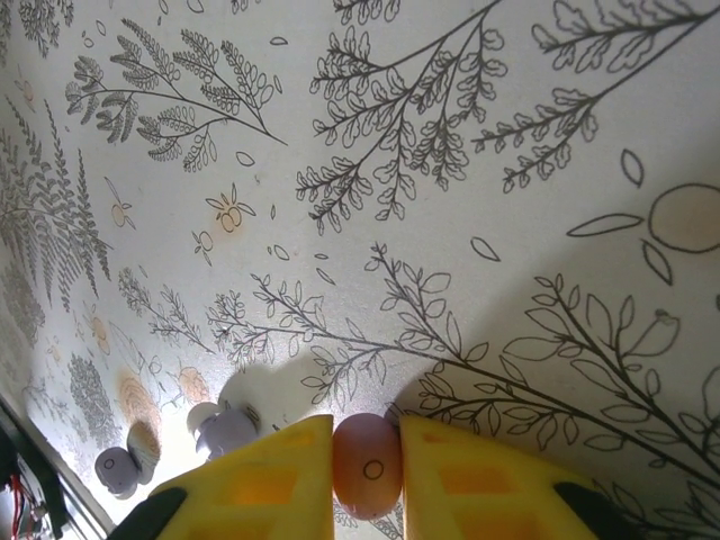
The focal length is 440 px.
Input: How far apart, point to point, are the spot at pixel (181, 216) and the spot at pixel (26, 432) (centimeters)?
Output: About 35.7 centimeters apart.
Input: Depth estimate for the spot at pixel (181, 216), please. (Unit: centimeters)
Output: About 12.7 centimeters from the camera.
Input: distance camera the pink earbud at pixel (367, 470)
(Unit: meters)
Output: 0.086 meters or so.
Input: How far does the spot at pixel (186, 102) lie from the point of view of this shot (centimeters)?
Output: 11.2 centimeters, roughly.
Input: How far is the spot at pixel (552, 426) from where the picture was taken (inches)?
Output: The camera is 2.9 inches from the spot at pixel (552, 426).
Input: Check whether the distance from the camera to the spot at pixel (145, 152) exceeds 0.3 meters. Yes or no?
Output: no
